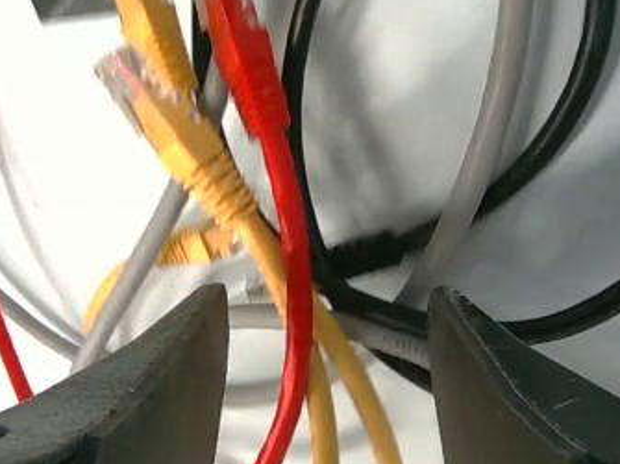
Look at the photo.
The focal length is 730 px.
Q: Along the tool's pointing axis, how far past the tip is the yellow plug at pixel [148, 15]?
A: roughly 0.062 meters
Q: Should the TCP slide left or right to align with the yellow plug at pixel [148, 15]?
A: left
